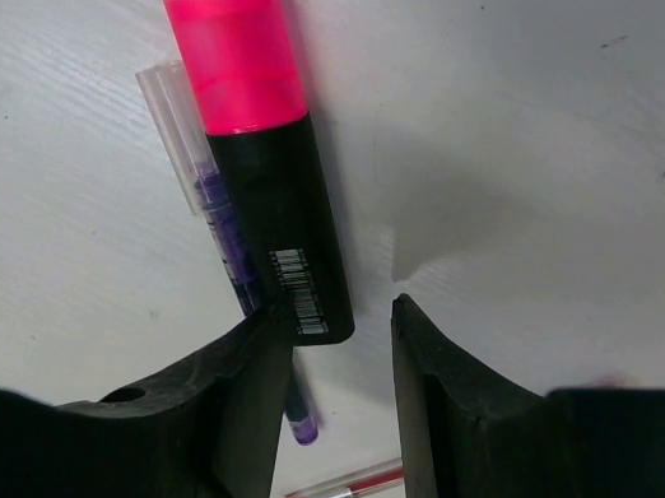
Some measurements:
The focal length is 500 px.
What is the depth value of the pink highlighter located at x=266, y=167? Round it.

5 inches

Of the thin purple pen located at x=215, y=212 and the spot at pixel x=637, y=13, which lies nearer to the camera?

the spot at pixel x=637, y=13

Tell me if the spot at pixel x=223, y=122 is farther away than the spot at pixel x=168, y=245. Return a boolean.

false

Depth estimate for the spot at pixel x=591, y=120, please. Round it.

5 inches

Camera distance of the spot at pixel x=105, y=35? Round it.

5 inches

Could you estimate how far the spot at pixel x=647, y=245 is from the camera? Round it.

5 inches

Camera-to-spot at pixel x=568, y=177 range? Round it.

5 inches

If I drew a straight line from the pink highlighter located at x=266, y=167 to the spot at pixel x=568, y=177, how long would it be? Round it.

3 inches

